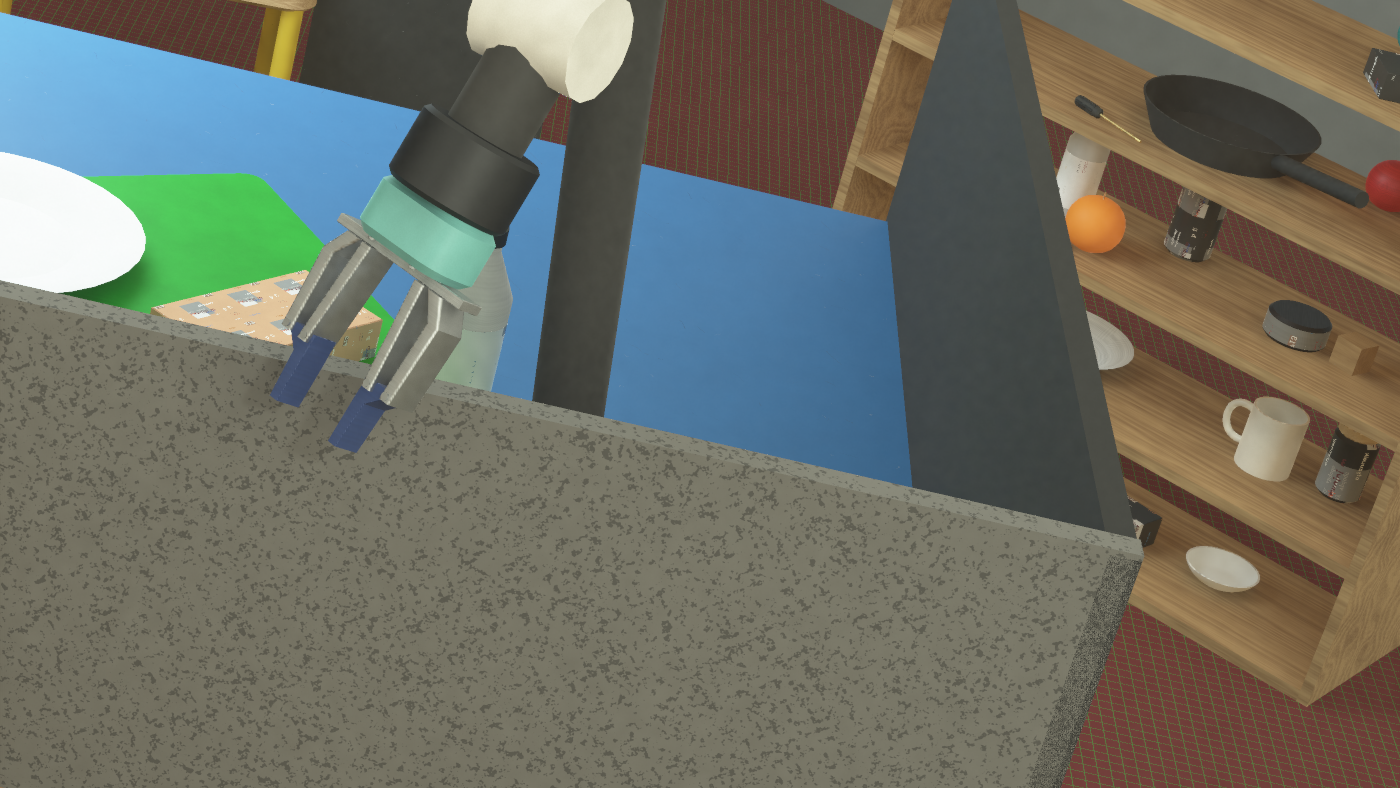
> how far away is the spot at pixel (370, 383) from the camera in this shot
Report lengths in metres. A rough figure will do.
~1.7 meters
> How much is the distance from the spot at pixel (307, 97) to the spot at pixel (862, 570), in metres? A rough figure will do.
~1.3 meters
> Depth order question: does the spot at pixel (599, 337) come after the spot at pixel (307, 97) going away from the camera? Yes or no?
no
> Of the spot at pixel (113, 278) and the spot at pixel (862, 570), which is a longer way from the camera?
the spot at pixel (113, 278)
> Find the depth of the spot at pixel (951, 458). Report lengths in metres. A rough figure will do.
~2.4 meters
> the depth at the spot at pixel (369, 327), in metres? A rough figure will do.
~2.5 meters
